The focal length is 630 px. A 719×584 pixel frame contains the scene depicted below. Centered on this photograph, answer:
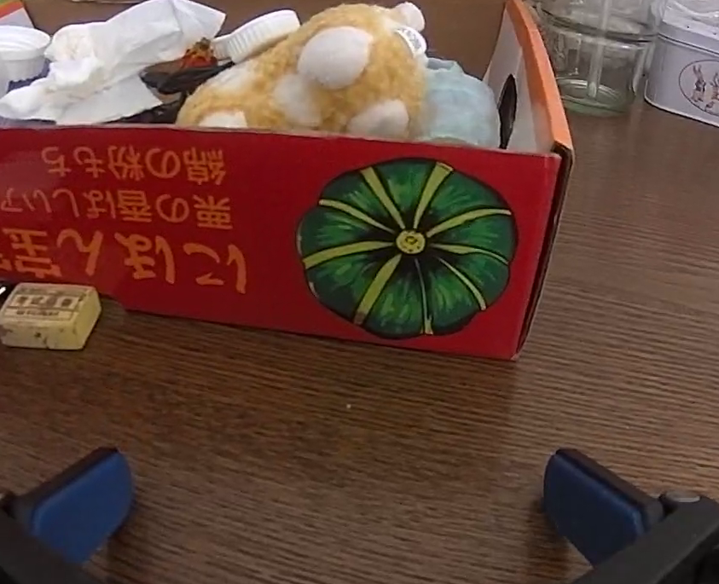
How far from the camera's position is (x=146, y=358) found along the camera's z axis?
0.625 ft

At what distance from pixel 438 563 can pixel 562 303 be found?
113mm

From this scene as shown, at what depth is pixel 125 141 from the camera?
16.2cm

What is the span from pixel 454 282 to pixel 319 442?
0.058m

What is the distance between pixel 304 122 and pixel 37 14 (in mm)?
291

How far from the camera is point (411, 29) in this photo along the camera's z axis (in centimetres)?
20.7

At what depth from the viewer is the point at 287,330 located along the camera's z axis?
0.660 feet

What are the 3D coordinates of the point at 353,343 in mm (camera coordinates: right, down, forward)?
(-2, 16, 199)

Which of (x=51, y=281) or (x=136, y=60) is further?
(x=136, y=60)

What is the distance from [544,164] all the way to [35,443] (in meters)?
0.158

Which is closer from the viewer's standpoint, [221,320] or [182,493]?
[182,493]

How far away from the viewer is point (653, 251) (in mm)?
251

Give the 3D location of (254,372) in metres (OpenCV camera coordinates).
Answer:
(-0.032, 0.024, 0.188)

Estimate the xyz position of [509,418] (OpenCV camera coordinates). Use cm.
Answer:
(4.3, 3.6, 17.7)

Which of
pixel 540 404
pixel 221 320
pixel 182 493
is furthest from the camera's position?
pixel 221 320

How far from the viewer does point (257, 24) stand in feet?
0.723

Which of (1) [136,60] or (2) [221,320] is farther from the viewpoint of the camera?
(1) [136,60]

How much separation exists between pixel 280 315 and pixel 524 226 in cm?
7.9

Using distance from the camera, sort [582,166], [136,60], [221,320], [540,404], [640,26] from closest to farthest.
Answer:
[540,404], [221,320], [136,60], [582,166], [640,26]

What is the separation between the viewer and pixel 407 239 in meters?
0.170

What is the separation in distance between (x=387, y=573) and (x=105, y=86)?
8.29 inches

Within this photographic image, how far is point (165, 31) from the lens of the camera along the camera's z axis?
0.235 metres

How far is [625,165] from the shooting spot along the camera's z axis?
318mm
